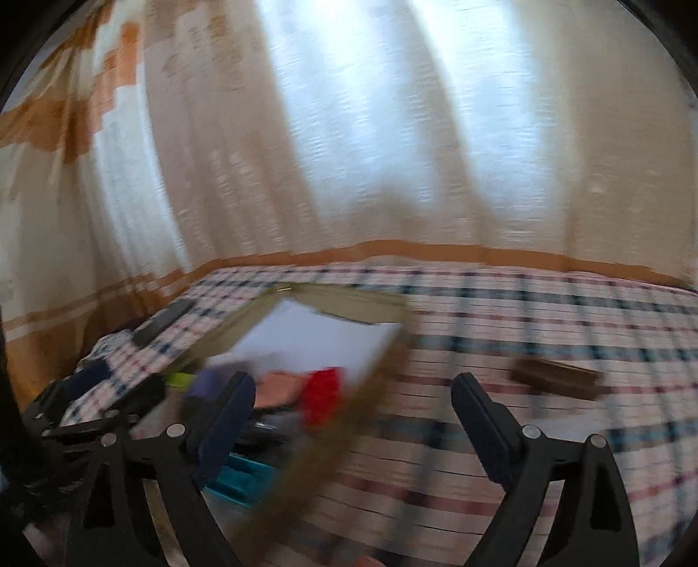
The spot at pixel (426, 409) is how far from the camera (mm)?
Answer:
204 mm.
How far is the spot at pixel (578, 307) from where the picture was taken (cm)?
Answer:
25.8 cm.
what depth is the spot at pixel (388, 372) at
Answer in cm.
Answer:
22.3 cm.
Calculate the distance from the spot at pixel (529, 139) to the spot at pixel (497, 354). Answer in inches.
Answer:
11.1 in.
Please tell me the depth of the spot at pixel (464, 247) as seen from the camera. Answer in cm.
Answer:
39.6 cm.
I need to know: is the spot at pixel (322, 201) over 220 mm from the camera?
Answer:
Yes.
